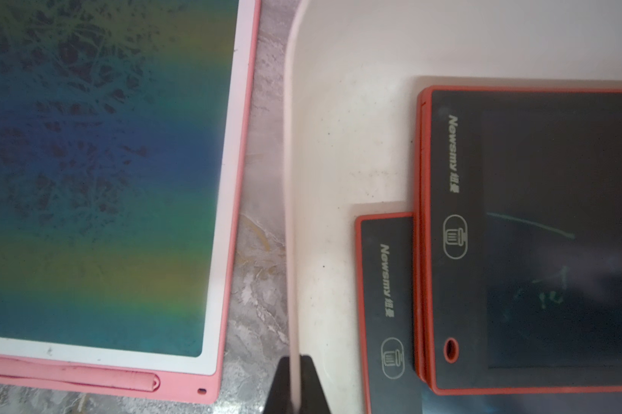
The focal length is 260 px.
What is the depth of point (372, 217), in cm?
14.1
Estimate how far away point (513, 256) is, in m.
0.132
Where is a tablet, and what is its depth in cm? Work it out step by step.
Position in the image: (538, 234)
Edges: (538, 89), (538, 391)
Span in pixels = 391 - 89 = 302 px
Actual span ~ 14.7 cm
Depth = focal length * actual span / span in pixels = 260 * 14.7 / 302 = 12.7 cm
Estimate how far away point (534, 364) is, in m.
0.130
